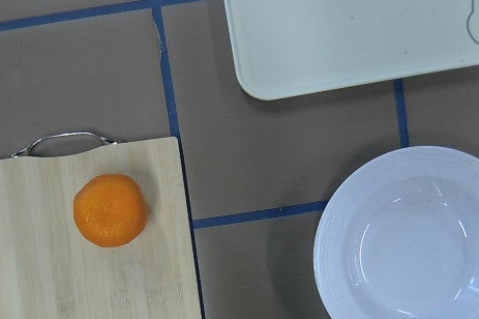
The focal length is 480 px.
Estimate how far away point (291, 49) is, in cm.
50.7
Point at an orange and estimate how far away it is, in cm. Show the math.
Pixel: (110, 206)
Endpoints: (77, 227), (142, 194)
Span in pixels = √((142 − 77)² + (227 − 194)²) = 73 px
True span ≈ 6.9 cm
Distance from the camera = focal length × true span ÷ span in pixels = 480 × 6.9 ÷ 73 = 45.4 cm
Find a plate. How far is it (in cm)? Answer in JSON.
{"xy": [413, 245], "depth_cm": 51.3}
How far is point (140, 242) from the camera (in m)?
0.517
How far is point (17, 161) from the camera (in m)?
0.514
